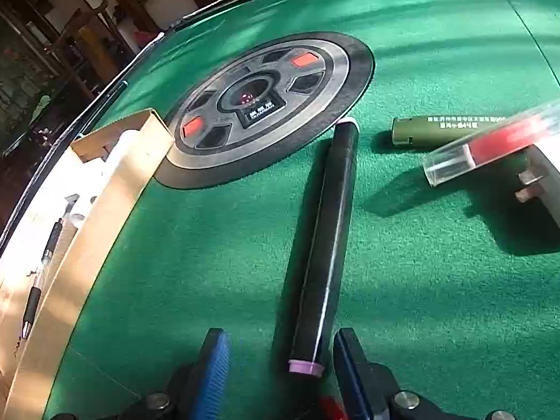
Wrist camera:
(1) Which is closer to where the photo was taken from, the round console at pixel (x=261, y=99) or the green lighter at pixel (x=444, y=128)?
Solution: green lighter
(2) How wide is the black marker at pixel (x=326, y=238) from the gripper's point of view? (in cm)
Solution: 1.6
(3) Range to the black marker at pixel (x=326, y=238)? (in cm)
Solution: 15.2
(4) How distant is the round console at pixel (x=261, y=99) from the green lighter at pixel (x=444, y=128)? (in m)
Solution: 0.167
